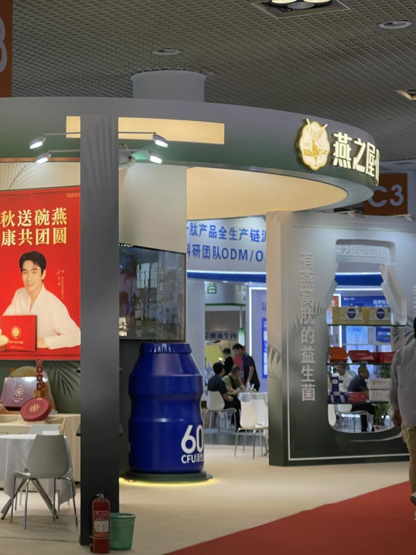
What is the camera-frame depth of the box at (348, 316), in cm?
1804.1
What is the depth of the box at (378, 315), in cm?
1824.6
